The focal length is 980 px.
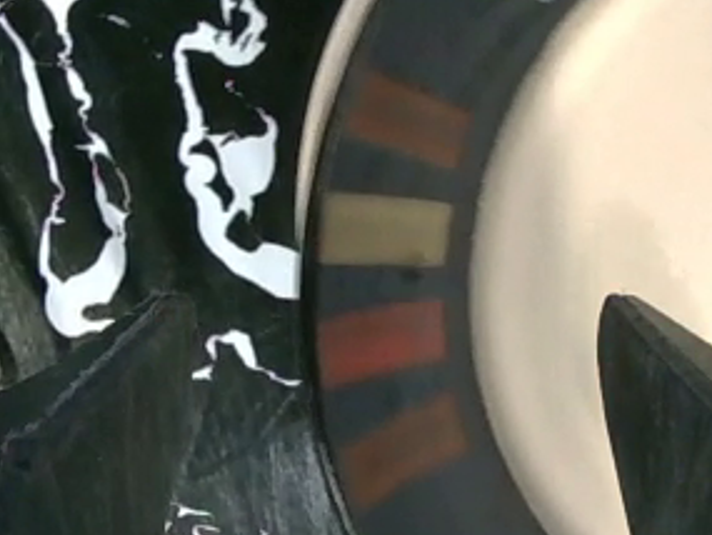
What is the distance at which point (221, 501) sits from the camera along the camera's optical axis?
24.6cm

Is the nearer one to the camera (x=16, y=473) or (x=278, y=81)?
(x=16, y=473)

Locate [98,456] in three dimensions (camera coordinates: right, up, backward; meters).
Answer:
(-0.027, -0.020, -0.106)

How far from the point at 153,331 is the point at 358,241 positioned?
0.049 meters

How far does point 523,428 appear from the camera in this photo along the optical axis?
192 mm

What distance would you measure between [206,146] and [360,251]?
0.246 feet

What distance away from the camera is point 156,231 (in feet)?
0.762

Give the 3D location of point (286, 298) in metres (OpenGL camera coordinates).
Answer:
(-0.017, -0.007, -0.238)

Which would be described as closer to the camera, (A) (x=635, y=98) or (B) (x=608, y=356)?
(B) (x=608, y=356)

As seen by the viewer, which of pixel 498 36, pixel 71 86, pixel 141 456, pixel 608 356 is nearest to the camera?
pixel 141 456

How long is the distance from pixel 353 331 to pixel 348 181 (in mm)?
26

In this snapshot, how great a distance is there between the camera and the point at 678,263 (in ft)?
0.631

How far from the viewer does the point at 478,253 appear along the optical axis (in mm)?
181

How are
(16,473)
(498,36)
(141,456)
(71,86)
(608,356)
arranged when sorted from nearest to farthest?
(16,473) → (141,456) → (608,356) → (498,36) → (71,86)

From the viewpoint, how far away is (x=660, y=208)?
19.0 cm

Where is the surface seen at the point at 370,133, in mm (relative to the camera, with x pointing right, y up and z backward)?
(3, 23, -166)

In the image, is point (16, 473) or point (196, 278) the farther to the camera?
point (196, 278)

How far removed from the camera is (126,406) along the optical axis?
0.116 meters

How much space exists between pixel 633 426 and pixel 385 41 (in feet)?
0.246

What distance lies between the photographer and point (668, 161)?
0.187 meters

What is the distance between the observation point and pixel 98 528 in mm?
107

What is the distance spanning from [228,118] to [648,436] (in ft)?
0.454

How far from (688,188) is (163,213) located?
11.8 cm
